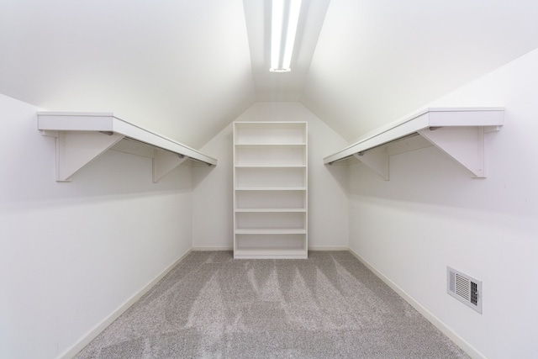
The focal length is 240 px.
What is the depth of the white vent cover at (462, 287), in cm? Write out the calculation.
Endpoints: (447, 266), (481, 313)
True span ≈ 34.8 cm
Span in pixels = √((481 − 447)² + (313 − 266)²) = 58 px
Distance = focal length × true span / span in pixels = 240 × 34.8 / 58 = 144.0 cm
